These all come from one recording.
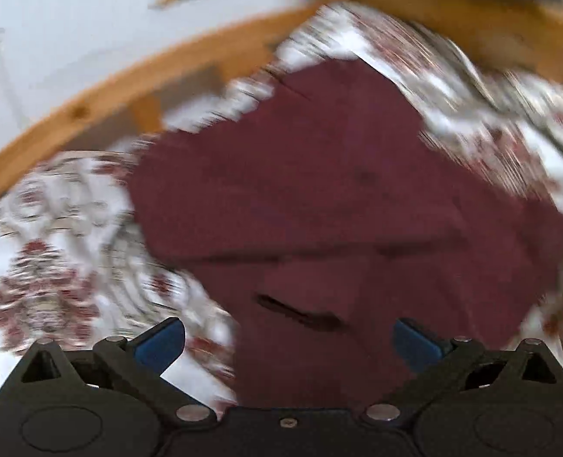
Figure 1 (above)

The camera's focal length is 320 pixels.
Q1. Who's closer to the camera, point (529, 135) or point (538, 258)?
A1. Point (538, 258)

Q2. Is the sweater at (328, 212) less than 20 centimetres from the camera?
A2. No

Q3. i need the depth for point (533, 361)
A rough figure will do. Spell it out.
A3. Seven centimetres

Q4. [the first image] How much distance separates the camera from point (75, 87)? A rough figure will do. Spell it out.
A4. Forty-six centimetres

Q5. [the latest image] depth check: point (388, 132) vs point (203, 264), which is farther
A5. Point (388, 132)

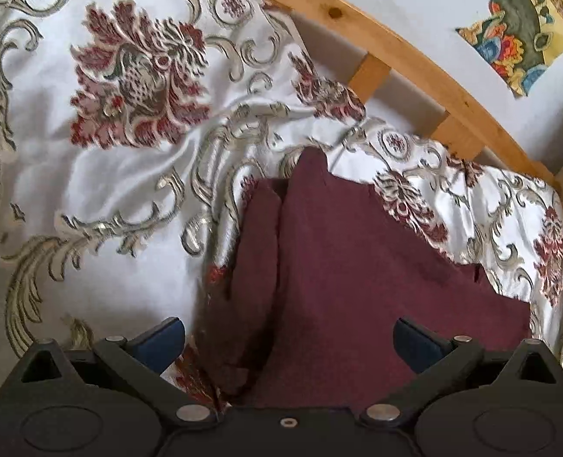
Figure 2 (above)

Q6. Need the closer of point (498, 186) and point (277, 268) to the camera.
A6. Point (277, 268)

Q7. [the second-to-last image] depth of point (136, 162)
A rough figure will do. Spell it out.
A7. Forty-seven centimetres

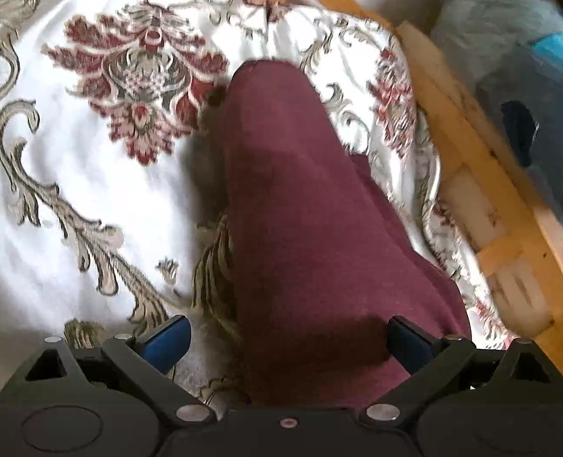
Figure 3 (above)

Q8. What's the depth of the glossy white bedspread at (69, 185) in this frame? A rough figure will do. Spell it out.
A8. Fifteen centimetres

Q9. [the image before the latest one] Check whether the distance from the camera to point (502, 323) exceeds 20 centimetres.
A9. Yes

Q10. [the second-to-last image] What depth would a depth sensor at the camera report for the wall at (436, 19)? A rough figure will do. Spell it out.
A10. Forty-five centimetres

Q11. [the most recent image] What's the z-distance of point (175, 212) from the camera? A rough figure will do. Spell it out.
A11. Twenty centimetres

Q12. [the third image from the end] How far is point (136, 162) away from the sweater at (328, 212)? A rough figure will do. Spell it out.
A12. Thirty-one centimetres

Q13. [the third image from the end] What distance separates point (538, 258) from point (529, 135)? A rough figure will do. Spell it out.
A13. Twenty-one centimetres

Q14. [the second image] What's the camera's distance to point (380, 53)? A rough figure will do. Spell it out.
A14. Forty-five centimetres

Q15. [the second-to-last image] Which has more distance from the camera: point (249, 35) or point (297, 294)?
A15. Point (249, 35)

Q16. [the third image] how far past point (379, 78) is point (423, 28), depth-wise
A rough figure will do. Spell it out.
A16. Twenty-three centimetres

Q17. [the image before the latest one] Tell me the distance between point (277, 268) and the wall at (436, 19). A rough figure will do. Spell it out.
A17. Fifty-five centimetres

